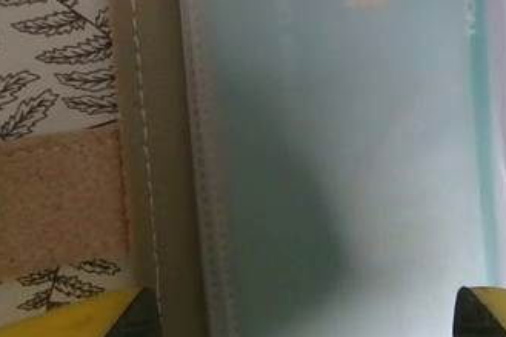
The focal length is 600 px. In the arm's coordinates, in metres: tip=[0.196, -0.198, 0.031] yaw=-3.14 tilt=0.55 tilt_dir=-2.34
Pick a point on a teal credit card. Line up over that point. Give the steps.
Teal credit card: at (337, 48)
Where the gripper would land: (282, 291)
Offset right in the picture ≈ 0.010 m
Offset up in the picture ≈ 0.042 m
Picture right, in the arm's axes = (cos(yaw), sin(yaw)) = (cos(-3.14), sin(-3.14)) = (-1.000, -0.002)
Picture up, in the arm's axes = (-sin(yaw), cos(yaw)) = (0.002, -1.000)
Move = offset right * picture right + offset up * picture up = 0.010 * (-1.000, -0.002) + 0.042 * (0.002, -1.000) = (-0.010, -0.042) m
New position = tip + move = (0.196, -0.198) + (-0.010, -0.042) = (0.186, -0.240) m
Distance to move = sqrt((-0.010)^2 + (-0.042)^2) = 0.043 m
Lined up to begin with (within 0.02 m)? 0.043 >= 0.02, so no
